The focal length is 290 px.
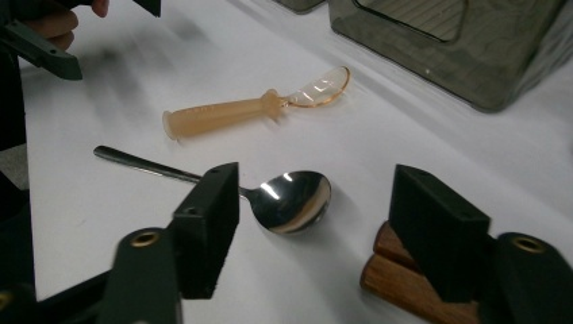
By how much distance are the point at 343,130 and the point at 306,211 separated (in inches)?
2.63

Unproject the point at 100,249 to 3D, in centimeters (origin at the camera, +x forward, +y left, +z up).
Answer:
(16.9, 10.7, -5.0)

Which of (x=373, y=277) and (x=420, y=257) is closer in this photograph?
(x=420, y=257)

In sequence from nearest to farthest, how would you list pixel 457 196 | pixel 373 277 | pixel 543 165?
1. pixel 457 196
2. pixel 373 277
3. pixel 543 165

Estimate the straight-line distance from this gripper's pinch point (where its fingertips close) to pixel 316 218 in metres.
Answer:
0.027

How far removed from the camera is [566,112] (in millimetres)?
156

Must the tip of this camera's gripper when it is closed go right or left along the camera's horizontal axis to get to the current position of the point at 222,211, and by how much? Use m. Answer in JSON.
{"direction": "left", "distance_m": 0.026}

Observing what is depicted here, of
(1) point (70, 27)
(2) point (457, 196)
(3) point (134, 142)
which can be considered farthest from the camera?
(1) point (70, 27)

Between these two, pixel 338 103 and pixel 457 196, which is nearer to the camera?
pixel 457 196

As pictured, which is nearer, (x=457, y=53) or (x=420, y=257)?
(x=420, y=257)

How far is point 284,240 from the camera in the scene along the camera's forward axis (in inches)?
5.84

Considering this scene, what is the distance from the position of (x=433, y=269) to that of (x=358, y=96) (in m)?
0.139

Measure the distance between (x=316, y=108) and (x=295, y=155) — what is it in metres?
0.040

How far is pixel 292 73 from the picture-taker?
22.4cm

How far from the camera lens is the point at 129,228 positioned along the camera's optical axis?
0.173 meters

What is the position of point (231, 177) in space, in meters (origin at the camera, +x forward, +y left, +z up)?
(0.090, 0.017, -0.005)

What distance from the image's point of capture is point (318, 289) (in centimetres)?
13.2

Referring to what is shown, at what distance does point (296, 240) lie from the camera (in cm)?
14.7

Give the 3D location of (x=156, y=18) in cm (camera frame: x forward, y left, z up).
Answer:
(33.7, 15.0, 16.6)

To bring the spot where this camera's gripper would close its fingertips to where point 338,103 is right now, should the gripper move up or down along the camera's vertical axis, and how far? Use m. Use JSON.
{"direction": "up", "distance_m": 0.046}

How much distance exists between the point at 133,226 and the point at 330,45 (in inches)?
7.55

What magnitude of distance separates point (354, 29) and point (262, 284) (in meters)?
0.187

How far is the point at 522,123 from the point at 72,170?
0.291 metres

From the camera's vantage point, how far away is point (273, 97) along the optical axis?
19.6cm

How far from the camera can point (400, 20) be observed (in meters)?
0.178

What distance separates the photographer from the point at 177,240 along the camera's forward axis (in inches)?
2.64

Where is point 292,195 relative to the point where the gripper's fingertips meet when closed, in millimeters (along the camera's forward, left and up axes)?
(33, 6, -10)
